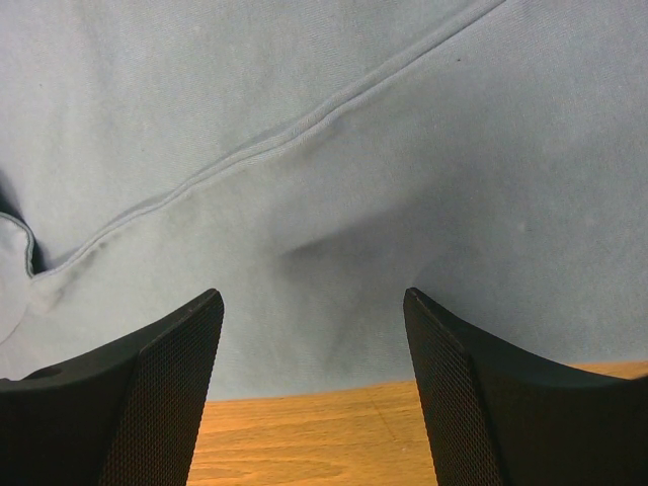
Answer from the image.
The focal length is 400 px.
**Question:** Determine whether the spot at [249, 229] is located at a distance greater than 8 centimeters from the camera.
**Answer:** yes

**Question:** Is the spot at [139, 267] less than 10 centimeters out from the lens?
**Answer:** no

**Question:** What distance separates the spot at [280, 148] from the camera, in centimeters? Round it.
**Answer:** approximately 15 centimeters

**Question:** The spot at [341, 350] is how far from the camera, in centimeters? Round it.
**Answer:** approximately 18 centimeters

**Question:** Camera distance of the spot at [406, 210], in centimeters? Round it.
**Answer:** approximately 15 centimeters

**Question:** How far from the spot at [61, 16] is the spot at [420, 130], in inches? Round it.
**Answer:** approximately 6 inches

